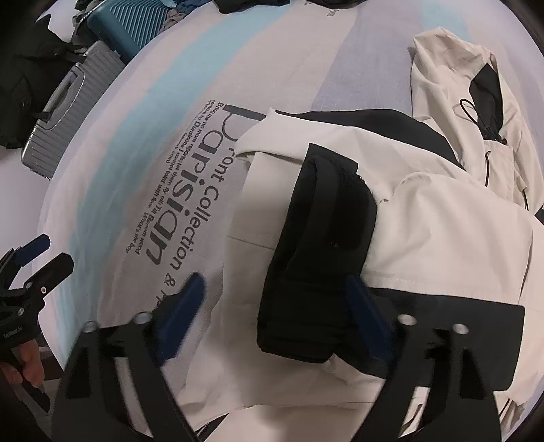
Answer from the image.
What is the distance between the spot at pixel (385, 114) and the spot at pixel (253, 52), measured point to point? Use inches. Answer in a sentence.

The 3D distance between the spot at pixel (385, 114) and the spot at pixel (253, 52) comes to 9.5 inches.

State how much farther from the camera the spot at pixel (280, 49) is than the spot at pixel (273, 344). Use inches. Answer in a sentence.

Along the optical axis, the spot at pixel (280, 49) is offset behind the spot at pixel (273, 344) by 5.1 inches.

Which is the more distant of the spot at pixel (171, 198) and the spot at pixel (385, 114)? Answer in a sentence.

Comparing the spot at pixel (385, 114) and the spot at pixel (171, 198), the more distant object is the spot at pixel (171, 198).

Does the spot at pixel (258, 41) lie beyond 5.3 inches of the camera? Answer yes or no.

Yes.

